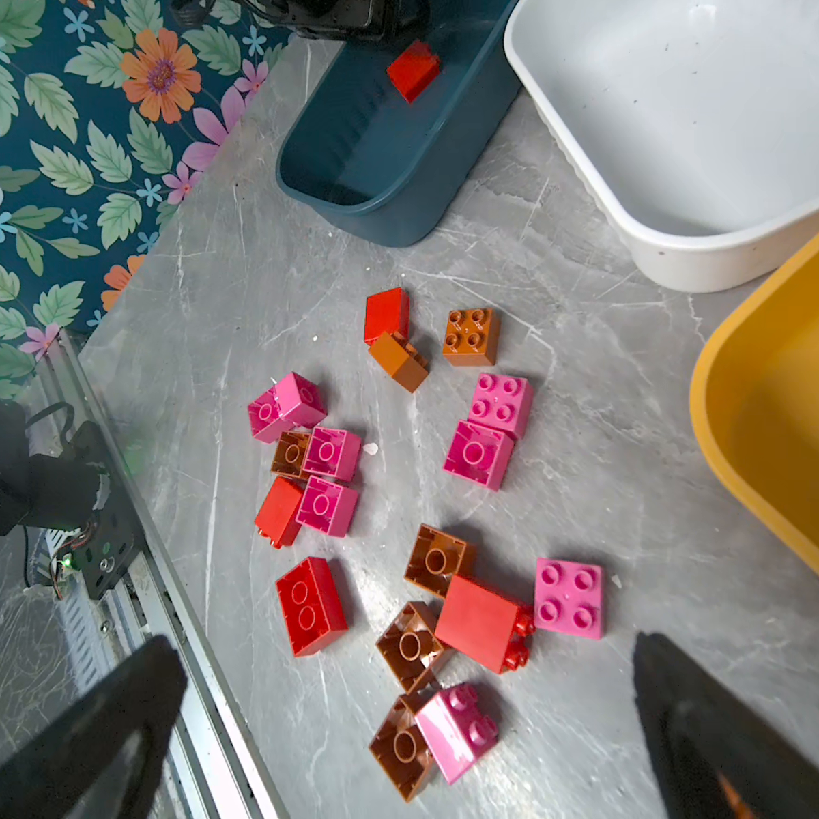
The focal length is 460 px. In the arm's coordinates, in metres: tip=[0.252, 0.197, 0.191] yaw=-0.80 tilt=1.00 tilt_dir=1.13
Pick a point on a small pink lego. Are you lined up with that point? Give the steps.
Small pink lego: at (566, 598)
Going straight down, the gripper lands at: (567, 650)
Gap right in the image: about 0.007 m
Gap up in the image: about 0.021 m
Image right, in the arm's axes = (cos(yaw), sin(yaw)) = (cos(-0.80), sin(-0.80)) = (0.697, -0.717)
Image up, in the arm's axes = (-sin(yaw), cos(yaw)) = (0.717, 0.697)
Move = gap right * image right + gap up * image up = 0.007 * (0.697, -0.717) + 0.021 * (0.717, 0.697) = (0.020, 0.010) m
Goal = tip + move = (0.252, 0.197) + (0.020, 0.010) = (0.272, 0.207) m
Length of the move = sqrt(0.020^2 + 0.010^2) = 0.022 m
Lined up (within 0.02 m)? 0.022 >= 0.02, so no
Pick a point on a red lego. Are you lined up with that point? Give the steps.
Red lego: at (307, 592)
Going straight down, the gripper lands at: (567, 650)
Gap right in the image: about -0.155 m
Gap up in the image: about 0.028 m
Image right, in the arm's axes = (cos(yaw), sin(yaw)) = (cos(-0.80), sin(-0.80)) = (0.697, -0.717)
Image up, in the arm's axes = (-sin(yaw), cos(yaw)) = (0.717, 0.697)
Move = gap right * image right + gap up * image up = -0.155 * (0.697, -0.717) + 0.028 * (0.717, 0.697) = (-0.088, 0.131) m
Goal = tip + move = (0.252, 0.197) + (-0.088, 0.131) = (0.164, 0.328) m
Length of the move = sqrt((-0.088)^2 + 0.131^2) = 0.158 m
Lined up (within 0.02 m)? 0.158 >= 0.02, so no
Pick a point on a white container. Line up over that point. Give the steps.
White container: at (725, 115)
Going straight down, the gripper lands at: (567, 650)
Gap right in the image: about 0.139 m
Gap up in the image: about 0.279 m
Image right, in the arm's axes = (cos(yaw), sin(yaw)) = (cos(-0.80), sin(-0.80)) = (0.697, -0.717)
Image up, in the arm's axes = (-sin(yaw), cos(yaw)) = (0.717, 0.697)
Move = gap right * image right + gap up * image up = 0.139 * (0.697, -0.717) + 0.279 * (0.717, 0.697) = (0.297, 0.095) m
Goal = tip + move = (0.252, 0.197) + (0.297, 0.095) = (0.549, 0.292) m
Length of the move = sqrt(0.297^2 + 0.095^2) = 0.312 m
Lined up already (within 0.02 m)? 0.312 >= 0.02, so no
